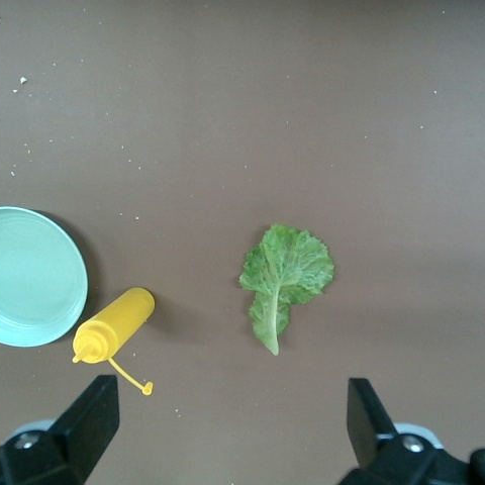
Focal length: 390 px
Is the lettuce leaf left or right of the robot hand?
right
